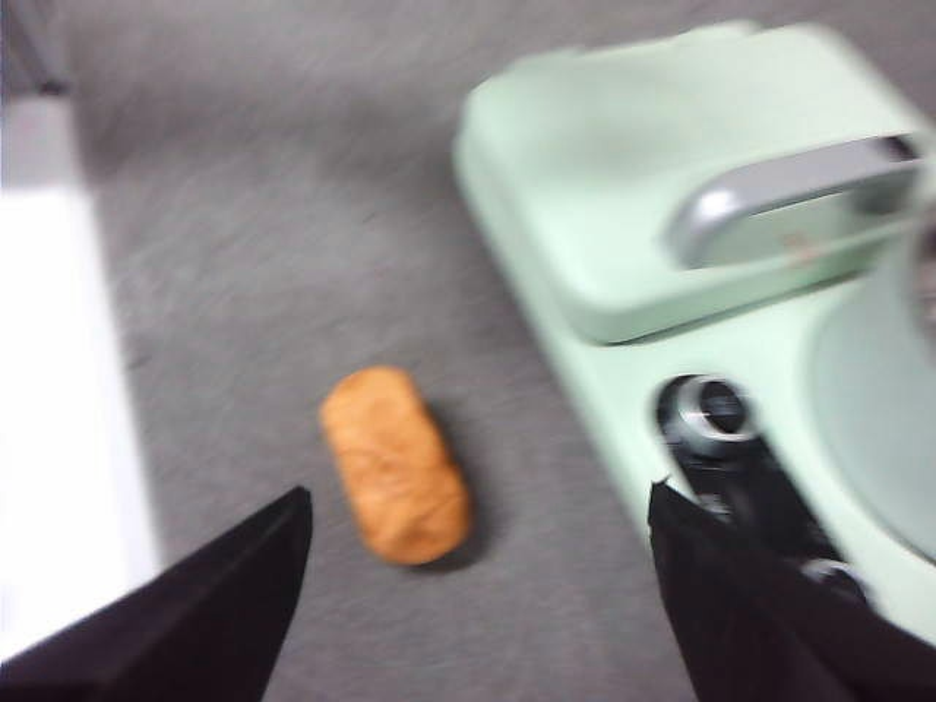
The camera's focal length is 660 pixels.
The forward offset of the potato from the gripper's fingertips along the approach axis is 0.15 m.
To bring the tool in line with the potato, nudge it left.
